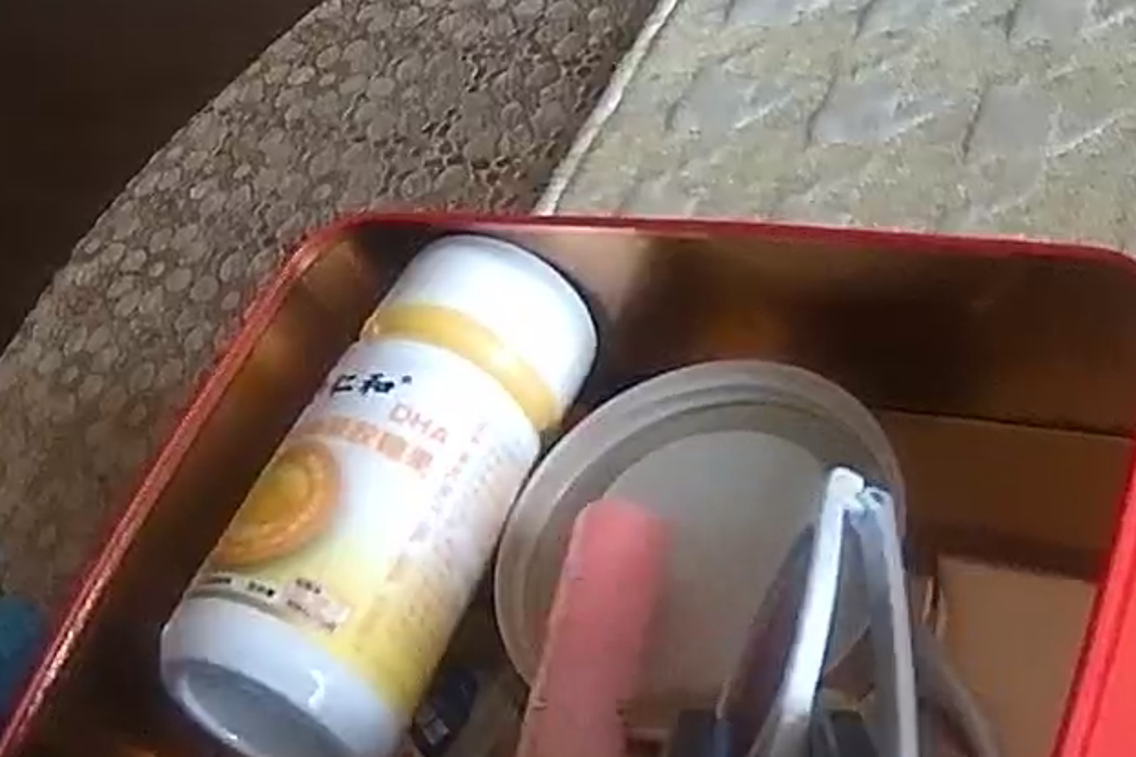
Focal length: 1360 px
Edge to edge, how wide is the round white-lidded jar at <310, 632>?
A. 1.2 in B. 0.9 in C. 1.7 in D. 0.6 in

C

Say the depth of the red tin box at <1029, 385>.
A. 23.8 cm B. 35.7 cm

A

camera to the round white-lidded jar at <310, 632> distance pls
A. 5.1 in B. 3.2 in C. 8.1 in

C

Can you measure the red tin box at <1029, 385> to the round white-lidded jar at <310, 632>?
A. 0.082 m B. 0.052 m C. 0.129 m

C

